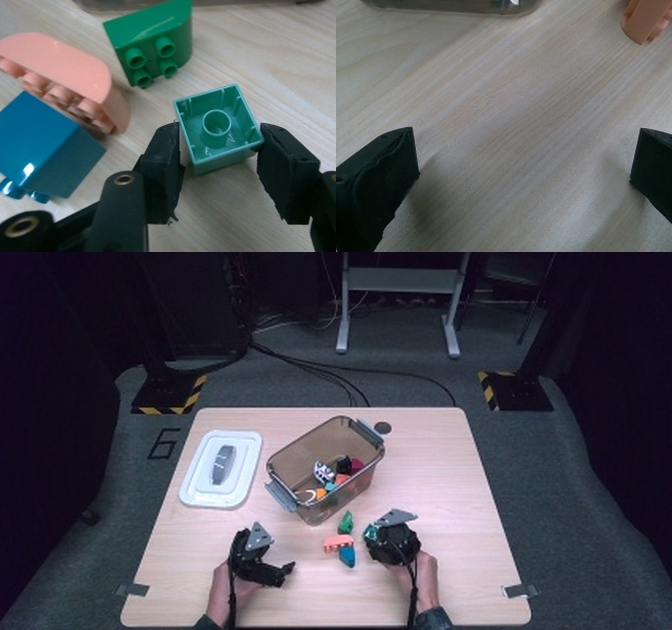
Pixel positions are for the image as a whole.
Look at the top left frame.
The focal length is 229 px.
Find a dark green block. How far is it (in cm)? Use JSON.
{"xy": [150, 43], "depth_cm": 11.3}
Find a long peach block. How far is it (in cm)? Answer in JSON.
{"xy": [64, 74], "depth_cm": 9.9}
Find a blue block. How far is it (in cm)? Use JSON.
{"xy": [41, 146], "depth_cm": 8.5}
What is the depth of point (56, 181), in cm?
9.4
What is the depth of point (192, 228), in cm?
10.3
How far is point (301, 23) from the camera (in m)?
0.159
